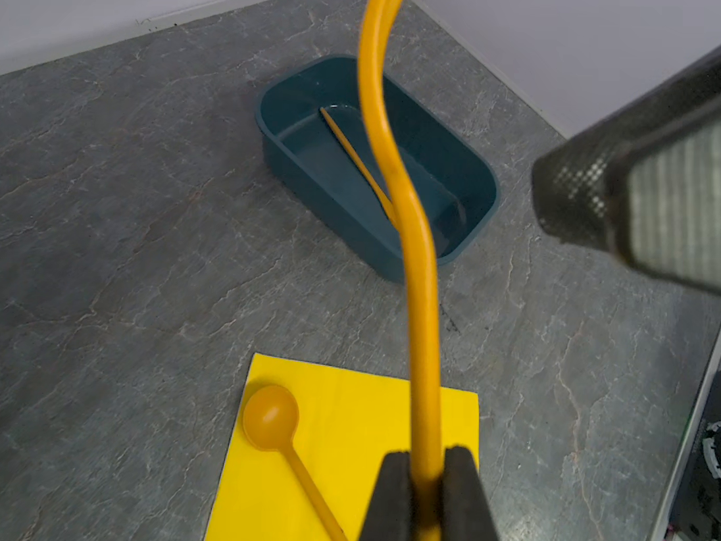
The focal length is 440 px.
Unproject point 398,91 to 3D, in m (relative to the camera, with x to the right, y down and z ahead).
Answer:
(0.045, -0.187, 0.480)

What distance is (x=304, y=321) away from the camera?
0.41 m

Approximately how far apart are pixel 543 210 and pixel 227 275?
1.200 feet

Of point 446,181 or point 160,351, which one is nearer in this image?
point 160,351

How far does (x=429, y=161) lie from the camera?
1.657ft

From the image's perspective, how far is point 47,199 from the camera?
1.362 ft

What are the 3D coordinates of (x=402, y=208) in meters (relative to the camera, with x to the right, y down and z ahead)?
(0.008, -0.011, 0.080)

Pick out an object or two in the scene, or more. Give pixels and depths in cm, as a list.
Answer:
- teal tub (318, 193): 41.4 cm

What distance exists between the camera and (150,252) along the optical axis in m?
0.41

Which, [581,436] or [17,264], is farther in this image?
[581,436]

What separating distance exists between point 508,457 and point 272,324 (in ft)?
0.77

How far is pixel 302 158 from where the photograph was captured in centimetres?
49.1

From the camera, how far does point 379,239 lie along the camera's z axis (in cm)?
39.4

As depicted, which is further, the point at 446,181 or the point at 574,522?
the point at 446,181

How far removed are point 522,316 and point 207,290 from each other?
1.019 ft

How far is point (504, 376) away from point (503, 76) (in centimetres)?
48.4

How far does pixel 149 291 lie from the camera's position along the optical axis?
0.40 m

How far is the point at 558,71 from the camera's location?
62.1 cm
